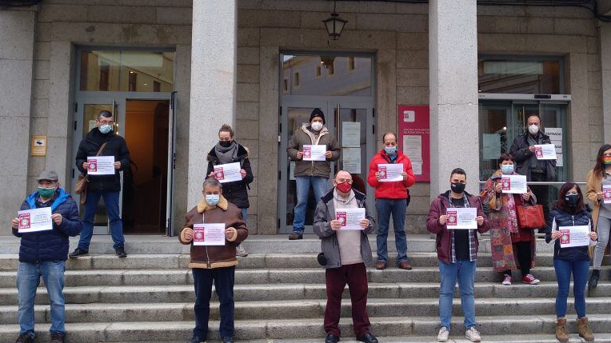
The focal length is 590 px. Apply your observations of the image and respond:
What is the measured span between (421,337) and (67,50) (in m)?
9.06

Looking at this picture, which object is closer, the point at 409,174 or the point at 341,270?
the point at 341,270

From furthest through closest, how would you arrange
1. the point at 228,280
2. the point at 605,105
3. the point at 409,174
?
1. the point at 605,105
2. the point at 409,174
3. the point at 228,280

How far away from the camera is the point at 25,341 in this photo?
7156 millimetres

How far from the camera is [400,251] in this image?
878 centimetres

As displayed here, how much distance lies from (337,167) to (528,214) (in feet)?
16.3

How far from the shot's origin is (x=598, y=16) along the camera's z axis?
39.7ft

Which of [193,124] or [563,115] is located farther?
[563,115]

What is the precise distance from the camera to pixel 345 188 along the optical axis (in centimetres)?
724

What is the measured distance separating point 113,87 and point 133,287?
222 inches

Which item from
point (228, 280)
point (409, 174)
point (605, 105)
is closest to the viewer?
point (228, 280)

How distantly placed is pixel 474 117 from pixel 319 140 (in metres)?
2.56

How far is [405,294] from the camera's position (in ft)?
26.7

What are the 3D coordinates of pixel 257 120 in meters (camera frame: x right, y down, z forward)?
(-0.97, -1.05, 12.17)

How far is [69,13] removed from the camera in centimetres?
1222

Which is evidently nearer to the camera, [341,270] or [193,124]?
[341,270]

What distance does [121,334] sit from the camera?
7406 mm

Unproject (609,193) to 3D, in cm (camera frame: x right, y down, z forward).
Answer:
(416, 30, 784)

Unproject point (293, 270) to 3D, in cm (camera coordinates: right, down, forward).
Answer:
(-16, 142, 863)

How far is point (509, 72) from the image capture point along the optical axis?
12.7 meters

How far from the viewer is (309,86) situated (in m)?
12.6

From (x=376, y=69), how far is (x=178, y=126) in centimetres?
423

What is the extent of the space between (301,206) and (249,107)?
10.8 ft
